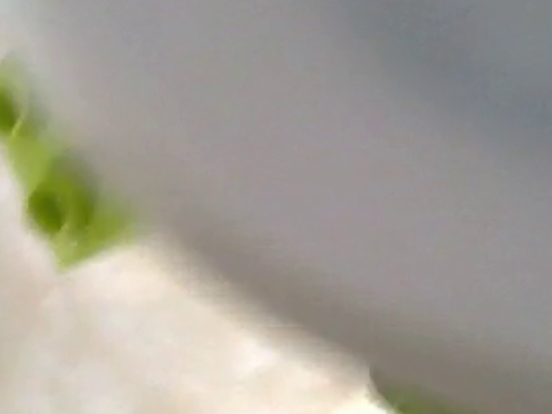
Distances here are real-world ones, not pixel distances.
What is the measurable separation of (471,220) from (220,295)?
1.82 inches

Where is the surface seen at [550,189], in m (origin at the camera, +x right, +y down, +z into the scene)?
(0.035, -0.002, 0.101)

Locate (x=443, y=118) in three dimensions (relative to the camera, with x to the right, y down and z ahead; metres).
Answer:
(0.023, -0.012, 0.106)

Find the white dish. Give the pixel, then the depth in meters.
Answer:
[382,76], 0.109 meters

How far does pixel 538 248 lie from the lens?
102 mm

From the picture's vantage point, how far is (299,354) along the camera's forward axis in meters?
0.13

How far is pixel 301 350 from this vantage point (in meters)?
0.13

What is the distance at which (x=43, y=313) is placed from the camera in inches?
6.06

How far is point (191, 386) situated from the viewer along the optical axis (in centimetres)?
13.9

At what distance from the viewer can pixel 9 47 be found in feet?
0.48

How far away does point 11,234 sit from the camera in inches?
6.08

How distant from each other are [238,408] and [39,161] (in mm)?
52

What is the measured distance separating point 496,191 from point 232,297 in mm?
48

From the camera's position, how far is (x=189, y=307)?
5.36 inches
